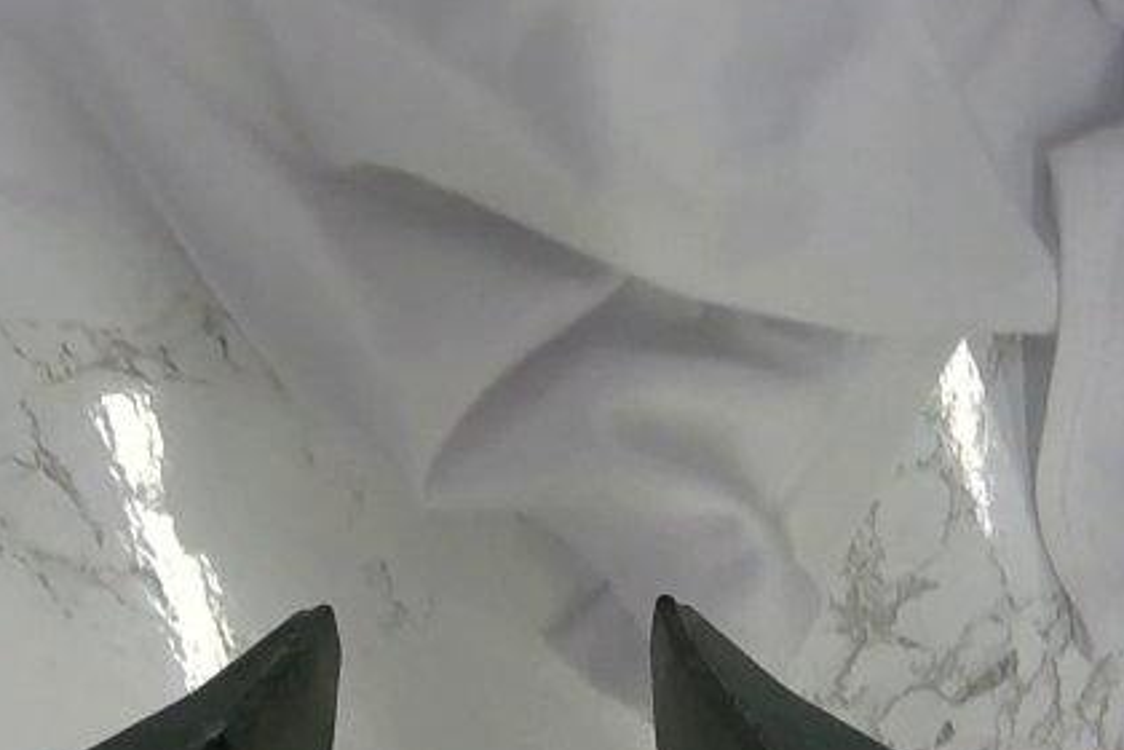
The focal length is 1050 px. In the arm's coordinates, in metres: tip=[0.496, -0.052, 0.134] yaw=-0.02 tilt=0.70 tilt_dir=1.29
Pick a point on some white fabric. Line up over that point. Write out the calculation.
White fabric: pixel (606, 170)
Going straight down, the gripper lands at: (391, 470)
Error right in the image ≈ 0.055 m
Error up in the image ≈ 0.073 m
Image right, in the arm's axes = (cos(yaw), sin(yaw)) = (cos(-0.02), sin(-0.02)) = (1.000, -0.020)
Image up, in the arm's axes = (-sin(yaw), cos(yaw)) = (0.020, 1.000)
Move = error right × image right + error up × image up = 0.055 × (1.000, -0.020) + 0.073 × (0.020, 1.000) = (0.056, 0.072) m
New position = tip + move = (0.496, -0.052) + (0.056, 0.072) = (0.552, 0.020) m
Length of the move = √(0.056² + 0.072²) = 0.091 m
Lined up to begin with (within 0.02 m)? 0.091 ≥ 0.02, so no
